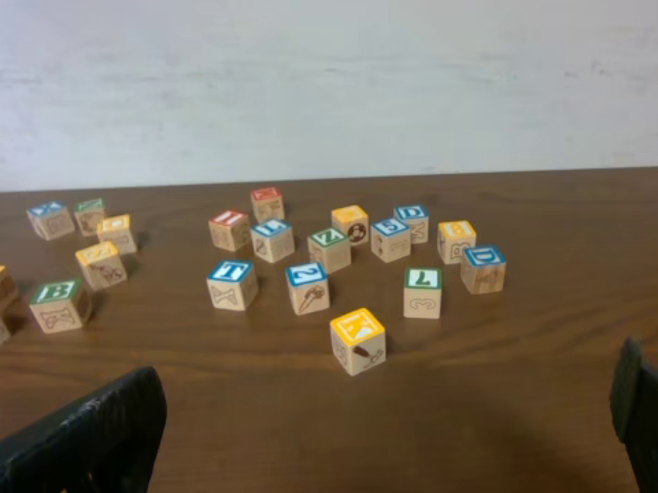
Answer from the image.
[request] Pushing the block at pixel (355, 329) in a straight line until it touches the umbrella-marked cube at pixel (484, 264): which way does the block at pixel (355, 329) travel in the camera's view, right or left?
[reply] right
[request] Would a block dropped immediately to the image-left of the block at pixel (355, 329) crowd the space between the block at pixel (355, 329) and the umbrella-marked cube at pixel (484, 264)?
[reply] no
